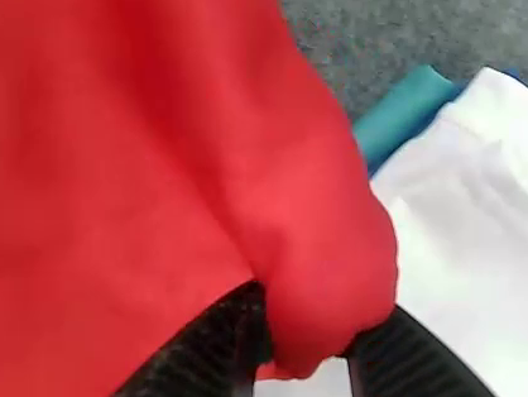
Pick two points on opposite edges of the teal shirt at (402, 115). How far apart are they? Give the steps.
True size ≈ 2.1 cm
Opposite edges: (384, 95), (418, 132)
Size in the image = √((418 − 384)² + (132 − 95)²) = 50 px
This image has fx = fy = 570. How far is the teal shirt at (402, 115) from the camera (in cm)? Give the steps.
Distance from the camera = focal length × true size ÷ size in the image = 570 × 2.1 ÷ 50 = 23.9 cm
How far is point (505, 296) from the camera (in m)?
0.231
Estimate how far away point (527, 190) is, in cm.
21.6
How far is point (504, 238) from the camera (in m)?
0.223
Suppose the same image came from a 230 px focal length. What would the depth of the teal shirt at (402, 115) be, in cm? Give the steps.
Distance from the camera = focal length × true size ÷ size in the image = 230 × 2.1 ÷ 50 = 9.7 cm
